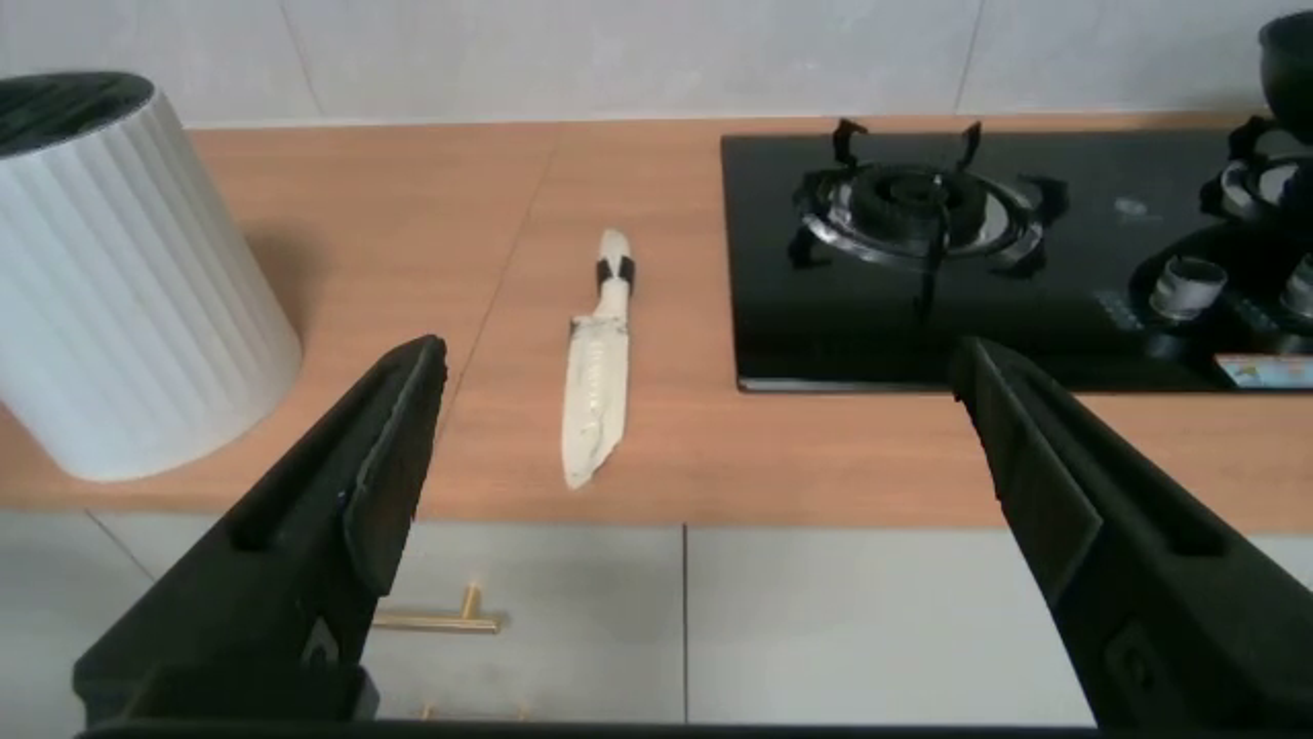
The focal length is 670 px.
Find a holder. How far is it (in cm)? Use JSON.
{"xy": [124, 267], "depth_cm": 35.9}
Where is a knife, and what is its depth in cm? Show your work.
Location: (598, 360)
Edge pixels: (567, 356), (629, 360)
Size in the image = sqrt((629 - 567)^2 + (360 - 356)^2) = 62 px
Real size: about 4.3 cm
Depth = focal length * real size / size in the image = 670 * 4.3 / 62 = 46.5 cm
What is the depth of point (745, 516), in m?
0.393
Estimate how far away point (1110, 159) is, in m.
0.680
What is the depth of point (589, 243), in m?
0.591
